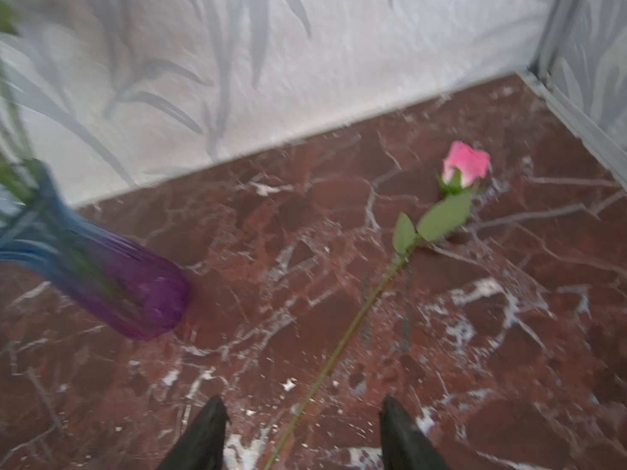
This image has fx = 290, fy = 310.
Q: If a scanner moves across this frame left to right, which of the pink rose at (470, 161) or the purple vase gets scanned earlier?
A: the purple vase
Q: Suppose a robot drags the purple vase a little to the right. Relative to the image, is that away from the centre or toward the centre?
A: toward the centre
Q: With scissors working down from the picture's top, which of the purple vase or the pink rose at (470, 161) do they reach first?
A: the pink rose
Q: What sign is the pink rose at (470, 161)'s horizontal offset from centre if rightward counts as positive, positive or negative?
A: positive
